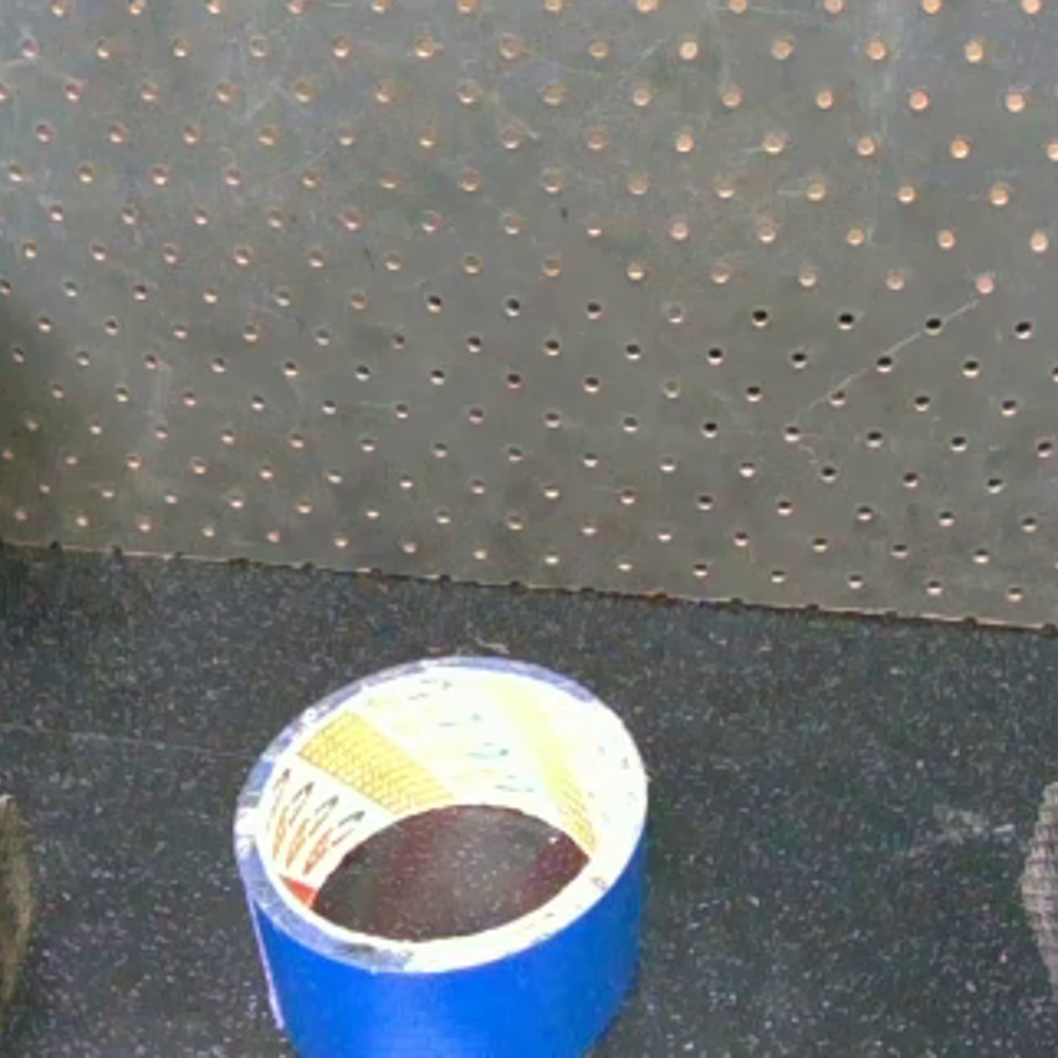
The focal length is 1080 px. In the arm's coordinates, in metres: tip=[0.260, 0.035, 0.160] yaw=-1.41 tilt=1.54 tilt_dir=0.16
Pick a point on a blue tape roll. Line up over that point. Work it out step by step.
Blue tape roll: at (441, 842)
Going straight down, the gripper lands: below the picture
Offset right in the picture: about -0.028 m
Offset up in the picture: about 0.127 m
Picture right, in the arm's axes = (cos(yaw), sin(yaw)) = (cos(-1.41), sin(-1.41)) = (0.160, -0.987)
Picture up, in the arm's axes = (-sin(yaw), cos(yaw)) = (0.987, 0.160)
Move = offset right * picture right + offset up * picture up = -0.028 * (0.160, -0.987) + 0.127 * (0.987, 0.160) = (0.121, 0.048) m
Target = tip + move = (0.260, 0.035) + (0.121, 0.048) = (0.381, 0.083) m
Length of the move = sqrt(0.121^2 + 0.048^2) = 0.130 m
Lined up already (within 0.02 m)? 0.130 >= 0.02, so no
